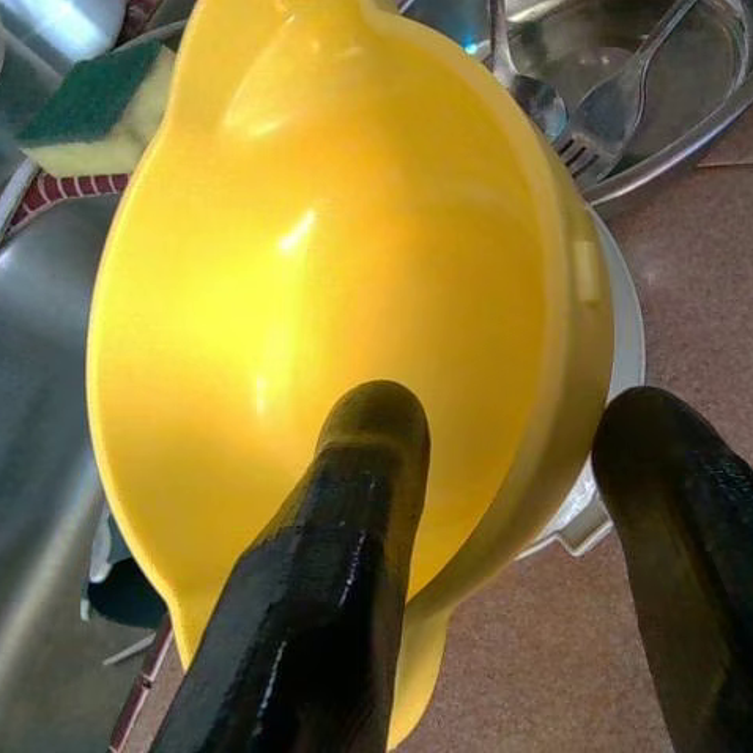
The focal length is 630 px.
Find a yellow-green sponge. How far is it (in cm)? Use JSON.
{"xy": [96, 126], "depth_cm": 32.5}
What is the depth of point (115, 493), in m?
0.138
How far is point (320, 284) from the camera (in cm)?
16.8
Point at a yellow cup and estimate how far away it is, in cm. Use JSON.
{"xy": [344, 216], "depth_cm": 16.1}
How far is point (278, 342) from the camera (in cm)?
17.0
